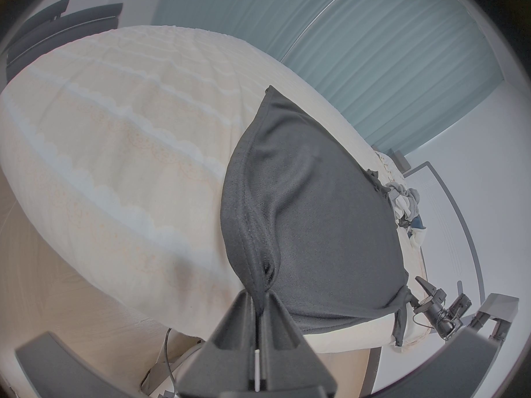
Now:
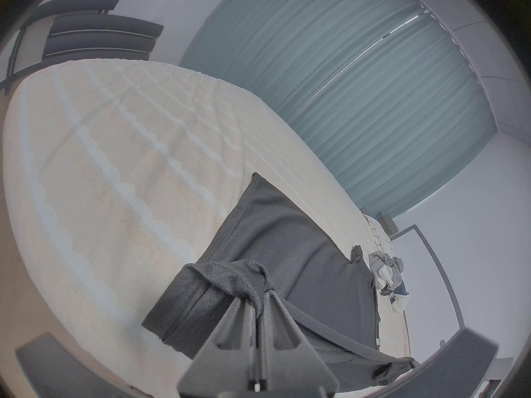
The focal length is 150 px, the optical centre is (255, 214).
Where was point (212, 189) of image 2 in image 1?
[211, 103]
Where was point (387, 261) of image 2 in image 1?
[403, 192]
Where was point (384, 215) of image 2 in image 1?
[396, 152]
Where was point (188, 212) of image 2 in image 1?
[188, 120]
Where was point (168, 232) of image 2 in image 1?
[170, 135]
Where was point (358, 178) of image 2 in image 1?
[365, 113]
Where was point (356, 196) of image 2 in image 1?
[364, 133]
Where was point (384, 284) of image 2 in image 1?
[401, 214]
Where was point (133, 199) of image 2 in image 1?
[131, 115]
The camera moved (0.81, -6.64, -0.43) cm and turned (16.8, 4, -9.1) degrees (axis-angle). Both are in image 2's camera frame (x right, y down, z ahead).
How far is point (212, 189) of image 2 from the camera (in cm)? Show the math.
Same point in image 1: (211, 103)
Lens distortion: too large to triangulate
Depth by eye ≈ 20.3 cm
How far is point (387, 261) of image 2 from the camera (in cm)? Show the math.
Same point in image 1: (403, 192)
Lens distortion: too large to triangulate
Depth by eye ≈ 56.4 cm
